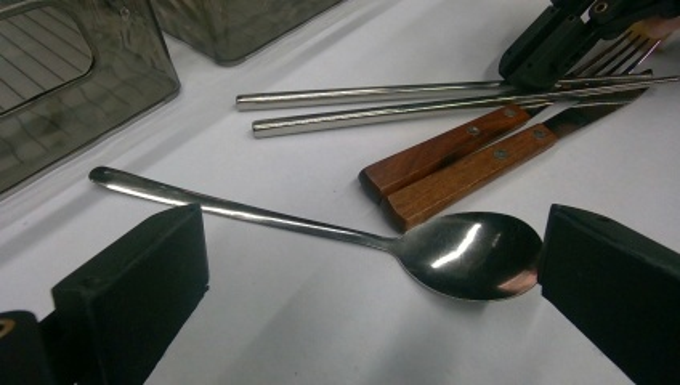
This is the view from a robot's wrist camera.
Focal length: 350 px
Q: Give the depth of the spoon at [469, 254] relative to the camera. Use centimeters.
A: 13cm
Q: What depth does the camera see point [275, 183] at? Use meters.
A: 0.16m
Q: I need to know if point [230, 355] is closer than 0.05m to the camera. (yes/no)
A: No
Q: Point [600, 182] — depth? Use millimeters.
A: 165mm
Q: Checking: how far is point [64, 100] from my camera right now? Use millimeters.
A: 145mm
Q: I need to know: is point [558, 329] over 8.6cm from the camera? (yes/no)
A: Yes
